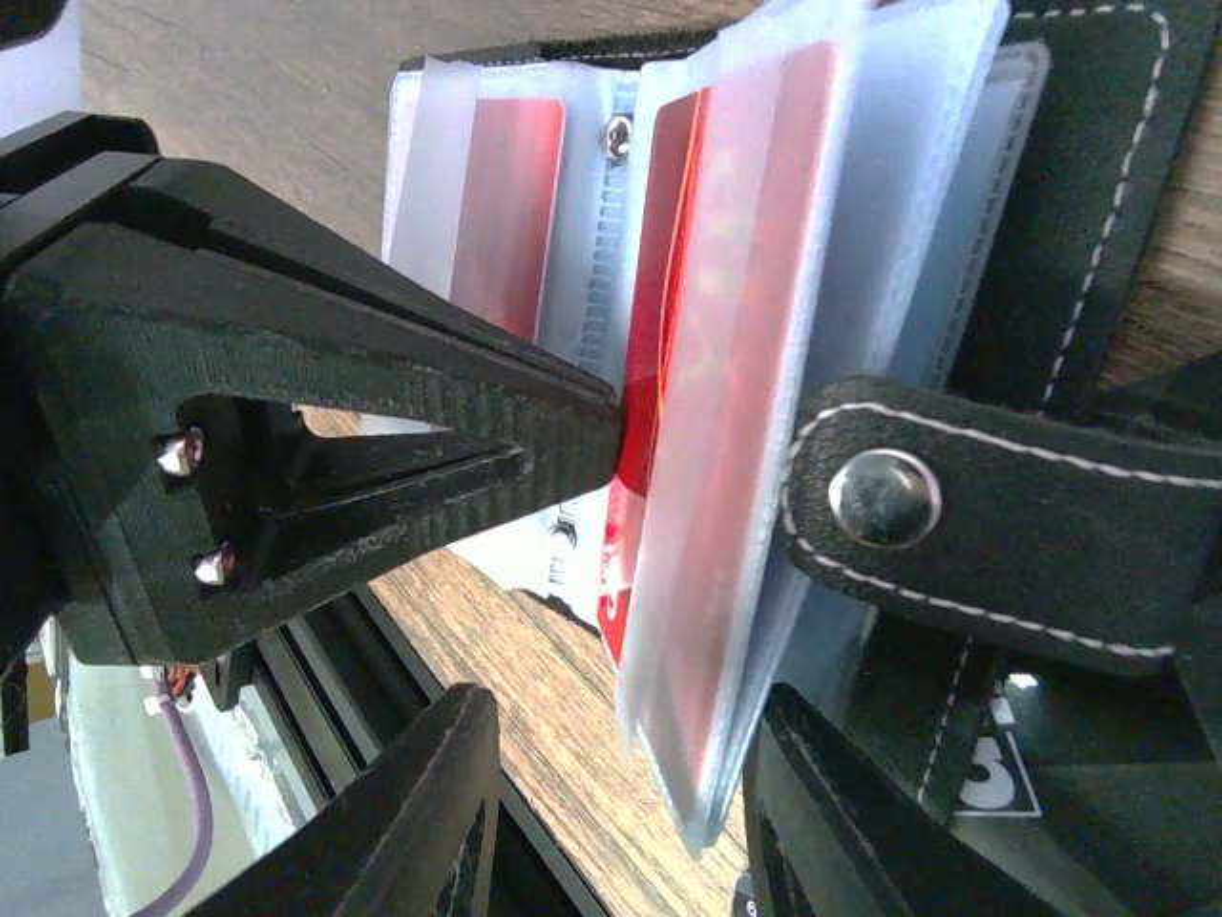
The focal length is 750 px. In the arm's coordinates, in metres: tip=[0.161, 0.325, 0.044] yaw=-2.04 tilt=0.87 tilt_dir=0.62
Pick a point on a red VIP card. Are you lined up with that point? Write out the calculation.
Red VIP card: pixel (516, 132)
Spot straight below the gripper: (657, 712)
Error right in the picture ≈ -0.041 m
Error up in the picture ≈ 0.088 m
Picture right, in the arm's axes = (cos(yaw), sin(yaw)) = (cos(-2.04), sin(-2.04)) = (-0.452, -0.892)
Picture up, in the arm's axes = (-sin(yaw), cos(yaw)) = (0.892, -0.452)
Move = error right × picture right + error up × picture up = -0.041 × (-0.452, -0.892) + 0.088 × (0.892, -0.452) = (0.097, -0.003) m
Goal = tip + move = (0.161, 0.325) + (0.097, -0.003) = (0.258, 0.322) m
Distance to move = √(0.097² + (-0.003)²) = 0.097 m
Lined up (within 0.02 m)? 0.097 ≥ 0.02, so no
